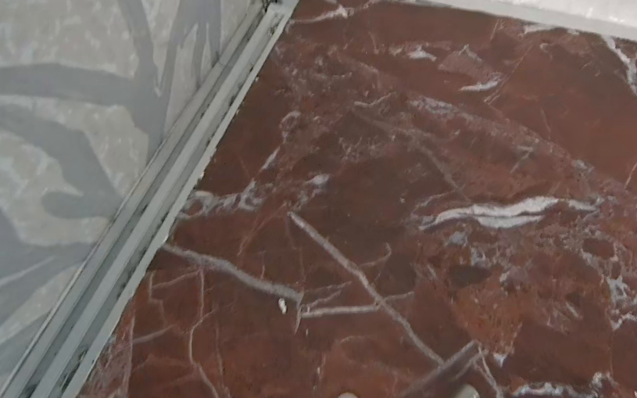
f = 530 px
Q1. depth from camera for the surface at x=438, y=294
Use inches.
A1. 13 inches.

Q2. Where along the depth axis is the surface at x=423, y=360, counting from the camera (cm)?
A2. 32 centimetres.

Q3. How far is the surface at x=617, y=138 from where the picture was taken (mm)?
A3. 371 millimetres.

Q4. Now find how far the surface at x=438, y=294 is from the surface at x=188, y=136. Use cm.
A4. 27 centimetres.

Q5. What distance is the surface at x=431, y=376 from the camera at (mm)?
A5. 315 millimetres.

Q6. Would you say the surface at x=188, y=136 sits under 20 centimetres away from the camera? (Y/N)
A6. N.

